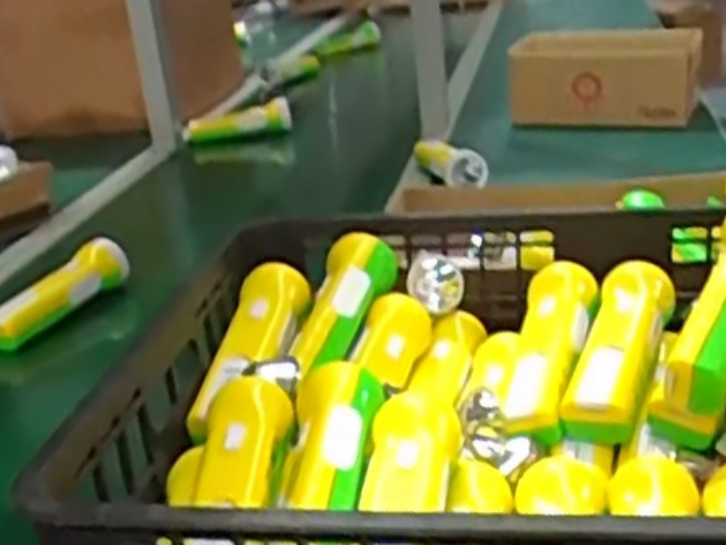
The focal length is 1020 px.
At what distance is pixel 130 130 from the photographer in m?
1.88

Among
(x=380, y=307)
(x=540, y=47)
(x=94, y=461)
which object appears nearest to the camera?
(x=94, y=461)

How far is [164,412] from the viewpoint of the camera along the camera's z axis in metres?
0.65

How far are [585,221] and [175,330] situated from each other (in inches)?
12.58

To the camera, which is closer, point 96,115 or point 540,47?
point 540,47

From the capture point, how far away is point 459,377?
0.77 m

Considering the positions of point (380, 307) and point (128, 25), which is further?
point (128, 25)

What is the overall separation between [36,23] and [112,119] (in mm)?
219

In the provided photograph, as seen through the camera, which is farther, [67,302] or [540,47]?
[540,47]

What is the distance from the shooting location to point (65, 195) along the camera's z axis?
202.0 cm

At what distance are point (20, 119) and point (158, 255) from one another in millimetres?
508

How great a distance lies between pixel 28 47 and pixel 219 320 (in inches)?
53.04

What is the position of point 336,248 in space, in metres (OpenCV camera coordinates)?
(-0.020, -0.018, 0.785)

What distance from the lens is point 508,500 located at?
59.6cm

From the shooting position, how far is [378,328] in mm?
738

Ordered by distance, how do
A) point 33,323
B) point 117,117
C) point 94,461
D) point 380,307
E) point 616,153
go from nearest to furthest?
1. point 94,461
2. point 380,307
3. point 33,323
4. point 616,153
5. point 117,117

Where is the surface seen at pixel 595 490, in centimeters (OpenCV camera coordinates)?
(13.7, 12.9, 59.9)

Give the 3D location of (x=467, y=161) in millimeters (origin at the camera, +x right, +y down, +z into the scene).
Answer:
(136, -144, 1325)

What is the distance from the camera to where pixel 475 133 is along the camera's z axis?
1673 mm

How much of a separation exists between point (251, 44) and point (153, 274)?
4.436ft

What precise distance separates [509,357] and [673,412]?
0.538ft

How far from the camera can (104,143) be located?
199.0cm

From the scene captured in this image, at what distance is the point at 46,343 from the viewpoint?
106.3 cm
